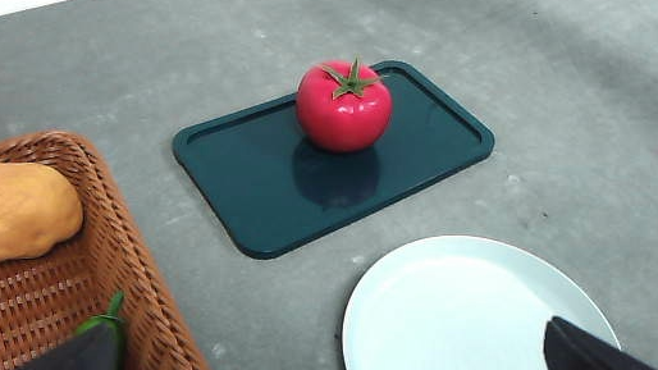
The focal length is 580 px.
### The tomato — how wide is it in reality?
83 mm

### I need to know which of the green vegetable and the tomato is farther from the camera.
the tomato

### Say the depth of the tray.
489 mm

